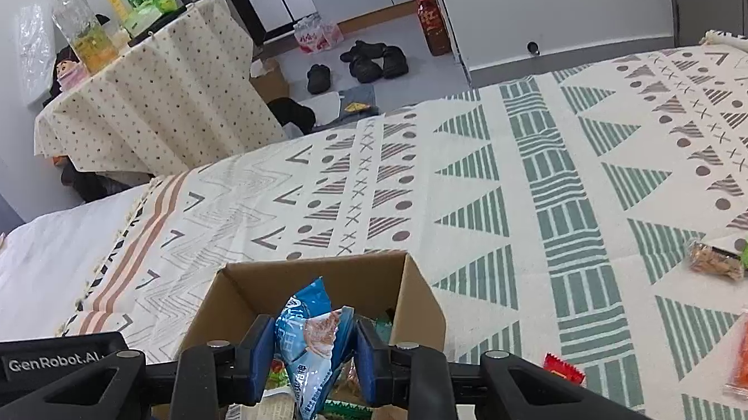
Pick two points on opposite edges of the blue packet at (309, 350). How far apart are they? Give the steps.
True size ≈ 2.4 cm
Opposite edges: (275, 332), (340, 366)
Size in the image = √((340 − 275)² + (366 − 332)²) = 73 px
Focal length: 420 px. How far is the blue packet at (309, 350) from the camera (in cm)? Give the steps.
Depth = focal length × true size ÷ size in the image = 420 × 2.4 ÷ 73 = 13.8 cm
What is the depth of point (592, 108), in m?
0.396
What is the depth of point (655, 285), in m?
0.231
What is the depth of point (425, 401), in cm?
7.3
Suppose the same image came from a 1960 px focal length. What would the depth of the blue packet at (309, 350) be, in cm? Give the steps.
Depth = focal length × true size ÷ size in the image = 1960 × 2.4 ÷ 73 = 64.4 cm
